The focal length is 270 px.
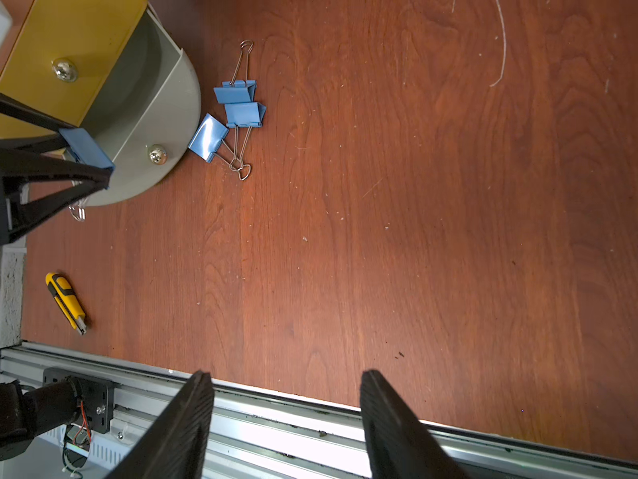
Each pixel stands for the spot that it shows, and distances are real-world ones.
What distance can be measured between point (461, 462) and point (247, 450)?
0.709ft

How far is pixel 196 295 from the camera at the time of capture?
13.55 inches

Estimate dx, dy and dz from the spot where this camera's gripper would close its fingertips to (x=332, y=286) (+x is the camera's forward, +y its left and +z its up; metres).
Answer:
(0.192, -0.023, 0.004)

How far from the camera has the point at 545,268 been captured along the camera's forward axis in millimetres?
235

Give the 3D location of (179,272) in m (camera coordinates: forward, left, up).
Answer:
(0.357, 0.197, -0.043)

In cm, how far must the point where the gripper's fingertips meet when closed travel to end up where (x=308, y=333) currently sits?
20.2

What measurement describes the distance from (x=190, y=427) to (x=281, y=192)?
0.27 metres

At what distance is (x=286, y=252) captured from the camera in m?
0.31

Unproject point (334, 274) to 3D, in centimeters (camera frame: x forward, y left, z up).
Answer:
(28.7, -1.5, -3.4)

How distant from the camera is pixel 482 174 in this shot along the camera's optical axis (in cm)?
25.3

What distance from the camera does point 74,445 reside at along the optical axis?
0.39 m

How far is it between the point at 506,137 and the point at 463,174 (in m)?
0.04

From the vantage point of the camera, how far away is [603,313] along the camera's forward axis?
0.730 ft

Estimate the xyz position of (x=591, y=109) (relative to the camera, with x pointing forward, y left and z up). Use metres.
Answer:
(0.233, -0.210, 0.094)

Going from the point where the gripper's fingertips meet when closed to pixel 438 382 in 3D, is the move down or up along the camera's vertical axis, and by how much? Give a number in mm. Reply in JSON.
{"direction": "down", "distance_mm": 67}

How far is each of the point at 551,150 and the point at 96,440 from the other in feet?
2.16

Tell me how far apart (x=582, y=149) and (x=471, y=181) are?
7.5 cm

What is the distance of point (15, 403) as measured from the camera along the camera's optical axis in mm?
322

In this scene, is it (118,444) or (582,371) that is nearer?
(582,371)

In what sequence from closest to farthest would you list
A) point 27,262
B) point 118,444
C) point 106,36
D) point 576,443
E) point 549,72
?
point 576,443 → point 549,72 → point 106,36 → point 118,444 → point 27,262

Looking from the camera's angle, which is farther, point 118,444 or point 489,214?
point 118,444

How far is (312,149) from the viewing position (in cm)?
30.6

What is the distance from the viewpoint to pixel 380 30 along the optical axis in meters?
0.29

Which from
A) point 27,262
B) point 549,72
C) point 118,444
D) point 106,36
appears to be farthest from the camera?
point 27,262

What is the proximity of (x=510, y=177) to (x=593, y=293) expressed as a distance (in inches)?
3.86

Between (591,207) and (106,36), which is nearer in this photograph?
(591,207)

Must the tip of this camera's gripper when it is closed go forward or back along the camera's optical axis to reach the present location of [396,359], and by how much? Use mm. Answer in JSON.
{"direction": "forward", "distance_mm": 167}
